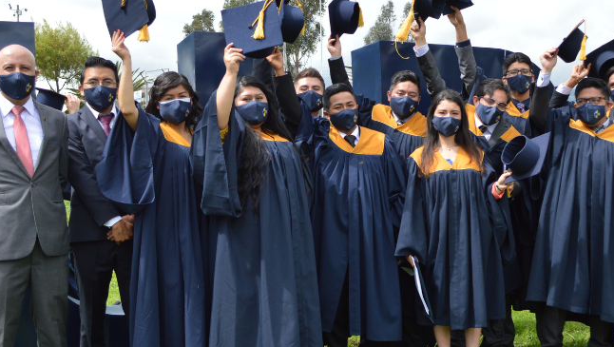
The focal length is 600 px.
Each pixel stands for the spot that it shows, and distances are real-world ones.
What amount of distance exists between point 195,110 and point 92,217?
1.02 m

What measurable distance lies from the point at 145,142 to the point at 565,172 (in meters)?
3.33

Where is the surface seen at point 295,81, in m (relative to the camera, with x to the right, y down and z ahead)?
(-0.11, -0.89, 5.79)

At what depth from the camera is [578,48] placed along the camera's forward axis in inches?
203

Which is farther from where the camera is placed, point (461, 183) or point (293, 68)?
point (293, 68)

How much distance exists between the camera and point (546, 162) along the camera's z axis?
4989 mm

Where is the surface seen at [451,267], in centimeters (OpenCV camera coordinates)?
(110, 71, 446)

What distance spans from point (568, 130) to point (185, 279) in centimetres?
338

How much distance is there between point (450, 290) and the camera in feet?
14.5

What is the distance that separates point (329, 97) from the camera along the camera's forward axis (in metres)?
4.70

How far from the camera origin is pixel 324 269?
14.5ft

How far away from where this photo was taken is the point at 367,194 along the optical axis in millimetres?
4525

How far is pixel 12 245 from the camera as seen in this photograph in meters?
3.64

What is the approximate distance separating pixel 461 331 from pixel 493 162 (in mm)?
1455

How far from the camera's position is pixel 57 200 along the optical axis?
3846mm

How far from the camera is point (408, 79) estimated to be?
500 cm

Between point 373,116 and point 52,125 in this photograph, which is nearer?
point 52,125

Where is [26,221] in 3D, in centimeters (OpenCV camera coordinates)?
(-168, 29, 368)

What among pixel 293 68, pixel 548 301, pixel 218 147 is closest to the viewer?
pixel 218 147

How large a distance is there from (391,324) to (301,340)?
0.75m

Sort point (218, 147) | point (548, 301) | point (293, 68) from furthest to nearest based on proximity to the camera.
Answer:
point (293, 68)
point (548, 301)
point (218, 147)

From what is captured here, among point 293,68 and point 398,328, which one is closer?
point 398,328

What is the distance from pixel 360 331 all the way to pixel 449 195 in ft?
4.02
